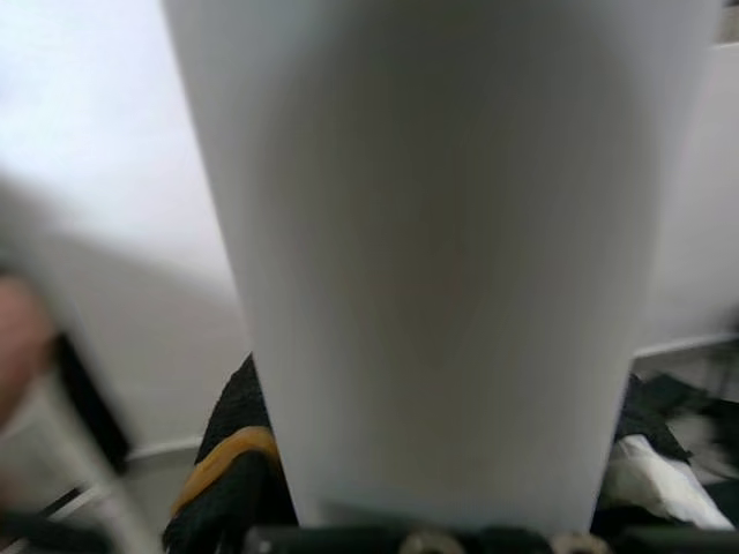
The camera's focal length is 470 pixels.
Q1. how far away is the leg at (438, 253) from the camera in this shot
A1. approximately 5.6 centimetres

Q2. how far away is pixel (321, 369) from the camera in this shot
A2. approximately 6.8 centimetres

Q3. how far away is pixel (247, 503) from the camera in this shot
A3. approximately 7.0 centimetres

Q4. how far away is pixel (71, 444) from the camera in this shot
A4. approximately 84.2 centimetres

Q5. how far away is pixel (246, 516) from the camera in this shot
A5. approximately 6.9 centimetres

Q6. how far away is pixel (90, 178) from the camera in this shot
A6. approximately 82.3 centimetres

